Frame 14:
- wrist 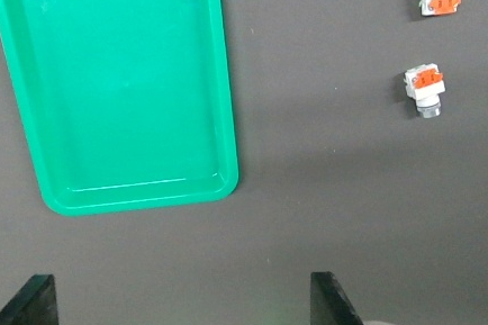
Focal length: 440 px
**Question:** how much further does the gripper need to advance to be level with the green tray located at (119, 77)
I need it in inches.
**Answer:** About 16.0 inches.

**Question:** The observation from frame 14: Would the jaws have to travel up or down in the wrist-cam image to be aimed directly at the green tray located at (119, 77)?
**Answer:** Up.

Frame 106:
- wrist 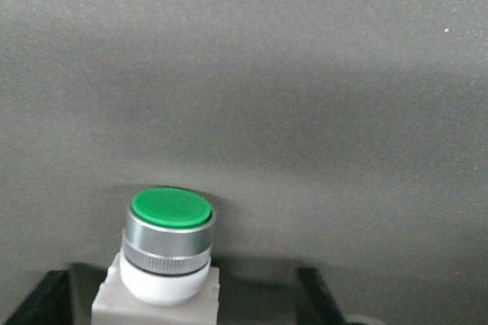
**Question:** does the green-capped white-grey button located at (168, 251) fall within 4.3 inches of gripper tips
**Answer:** Yes.

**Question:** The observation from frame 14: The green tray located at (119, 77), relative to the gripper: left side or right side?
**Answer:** Left.

